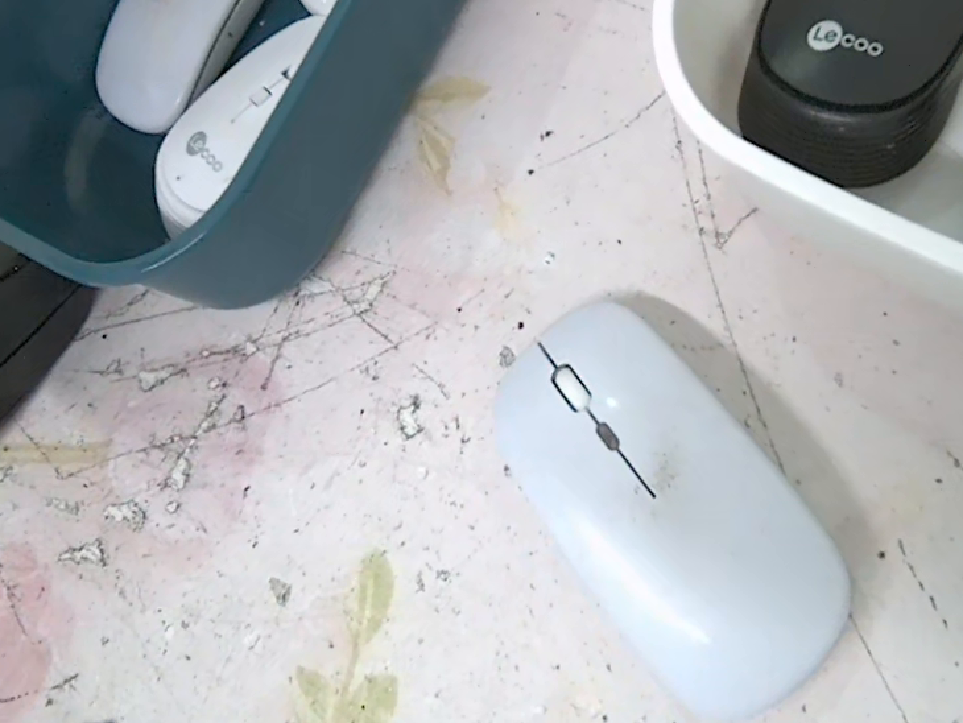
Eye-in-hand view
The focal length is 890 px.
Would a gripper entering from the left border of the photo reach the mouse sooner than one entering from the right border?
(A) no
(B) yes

(A) no

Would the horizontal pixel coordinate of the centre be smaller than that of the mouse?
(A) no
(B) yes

(B) yes

